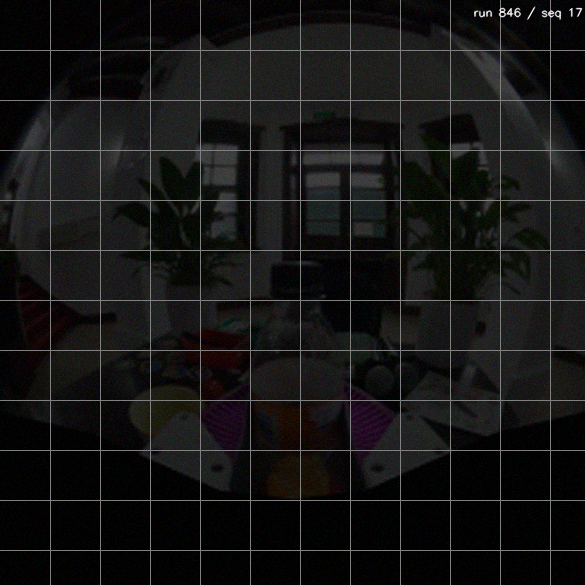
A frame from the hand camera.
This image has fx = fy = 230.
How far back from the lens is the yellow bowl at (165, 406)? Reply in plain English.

231 millimeters or so.

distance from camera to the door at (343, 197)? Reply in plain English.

Looks like 3342 millimeters.

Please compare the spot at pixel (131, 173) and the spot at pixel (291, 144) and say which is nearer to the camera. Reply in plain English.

The spot at pixel (131, 173) is nearer.

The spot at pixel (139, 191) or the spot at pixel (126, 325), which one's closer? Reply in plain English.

It looks like the spot at pixel (139, 191) is nearer.

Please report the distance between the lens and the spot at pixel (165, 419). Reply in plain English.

I'd say 225 millimeters.

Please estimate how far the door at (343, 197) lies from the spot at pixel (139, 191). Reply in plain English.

The distance is about 3010 millimeters.

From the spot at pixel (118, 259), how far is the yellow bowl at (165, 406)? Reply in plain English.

Roughly 1402 millimeters in a straight line.

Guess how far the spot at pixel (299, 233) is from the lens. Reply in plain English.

3590 millimeters from the camera.

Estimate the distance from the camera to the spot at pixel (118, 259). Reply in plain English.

I'd estimate 1160 millimeters.

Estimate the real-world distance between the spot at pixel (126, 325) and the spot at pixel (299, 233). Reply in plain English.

Approximately 2891 millimeters.

